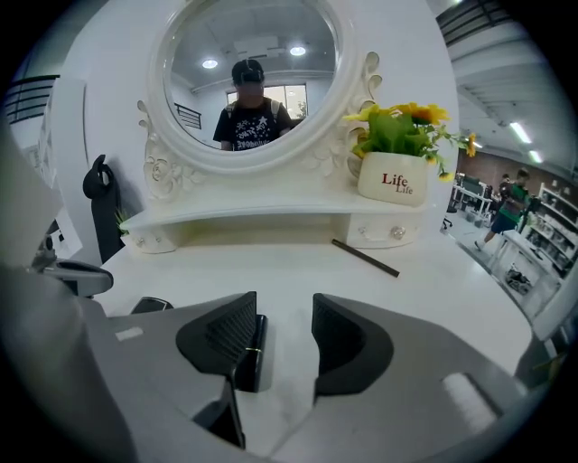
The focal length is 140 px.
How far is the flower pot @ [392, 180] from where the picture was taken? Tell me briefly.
About 17.1 centimetres from the camera.
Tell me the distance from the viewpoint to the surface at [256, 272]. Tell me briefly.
20.8 centimetres.
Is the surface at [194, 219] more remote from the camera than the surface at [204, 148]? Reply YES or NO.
NO
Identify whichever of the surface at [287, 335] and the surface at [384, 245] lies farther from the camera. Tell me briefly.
Farther: the surface at [384, 245]
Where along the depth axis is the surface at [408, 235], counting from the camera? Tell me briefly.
21.3 centimetres from the camera.
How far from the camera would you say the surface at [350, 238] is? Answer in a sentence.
The surface at [350, 238] sits about 23.2 centimetres away.
